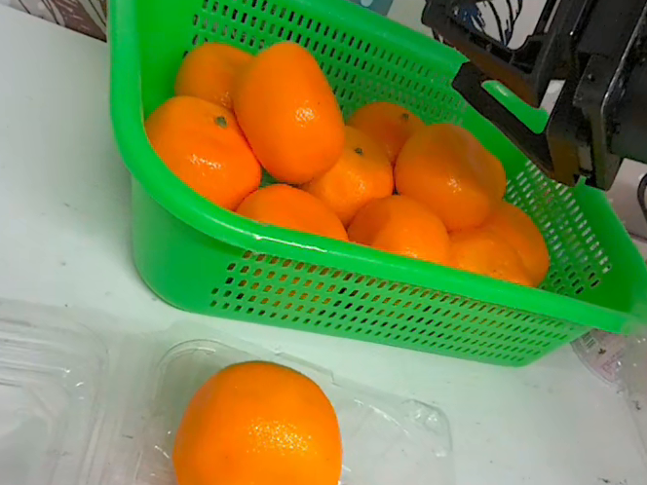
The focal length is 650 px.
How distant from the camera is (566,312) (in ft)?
1.275

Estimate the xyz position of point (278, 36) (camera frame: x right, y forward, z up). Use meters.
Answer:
(-0.034, 0.515, 0.138)

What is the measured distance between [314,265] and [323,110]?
0.340 feet

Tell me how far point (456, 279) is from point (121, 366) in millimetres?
180

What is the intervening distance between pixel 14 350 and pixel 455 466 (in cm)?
25.9

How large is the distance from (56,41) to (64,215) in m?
0.166

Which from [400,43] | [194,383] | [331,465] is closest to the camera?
[331,465]

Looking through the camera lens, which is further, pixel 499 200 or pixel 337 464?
pixel 499 200

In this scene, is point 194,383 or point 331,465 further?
point 194,383

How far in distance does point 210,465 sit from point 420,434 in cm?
17.6

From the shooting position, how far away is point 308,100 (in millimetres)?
401

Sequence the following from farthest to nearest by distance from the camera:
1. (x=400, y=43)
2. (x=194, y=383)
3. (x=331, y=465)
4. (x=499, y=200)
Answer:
(x=400, y=43), (x=499, y=200), (x=194, y=383), (x=331, y=465)

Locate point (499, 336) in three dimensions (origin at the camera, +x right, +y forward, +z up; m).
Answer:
(0.117, 0.434, -0.060)

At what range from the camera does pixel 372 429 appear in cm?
38.2

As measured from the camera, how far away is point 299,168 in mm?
419

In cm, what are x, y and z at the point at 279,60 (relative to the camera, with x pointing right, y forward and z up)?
(-2.6, 40.4, 9.6)

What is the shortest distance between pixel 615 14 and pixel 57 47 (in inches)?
14.57

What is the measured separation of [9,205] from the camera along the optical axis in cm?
37.0

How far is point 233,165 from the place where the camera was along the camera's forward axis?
0.394 metres

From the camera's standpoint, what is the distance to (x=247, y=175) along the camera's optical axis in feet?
1.318

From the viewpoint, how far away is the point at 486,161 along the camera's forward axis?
48.4 centimetres

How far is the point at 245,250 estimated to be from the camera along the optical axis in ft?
1.082
